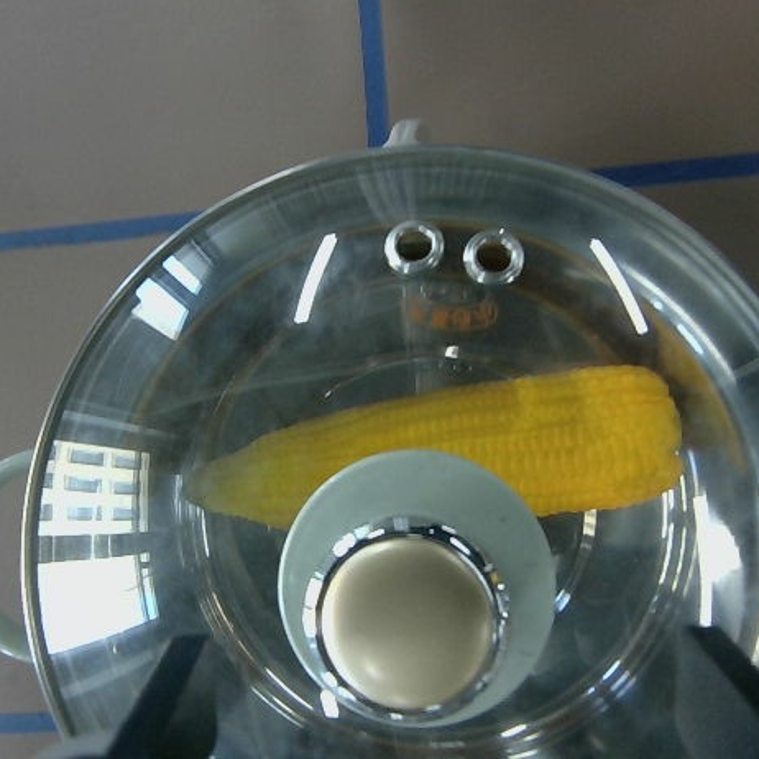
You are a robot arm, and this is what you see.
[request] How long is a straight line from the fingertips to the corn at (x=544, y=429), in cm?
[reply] 11.2 cm.
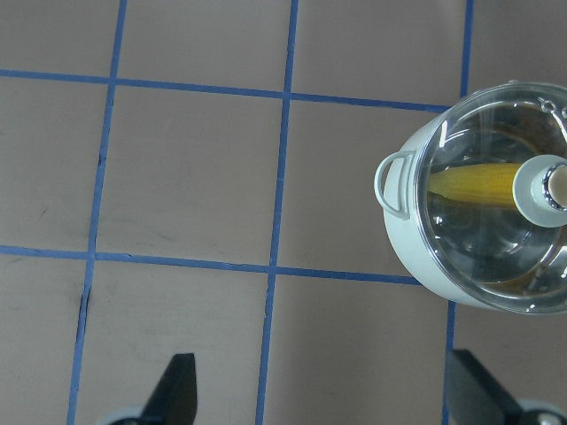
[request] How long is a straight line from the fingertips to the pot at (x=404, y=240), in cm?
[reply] 33.2 cm.
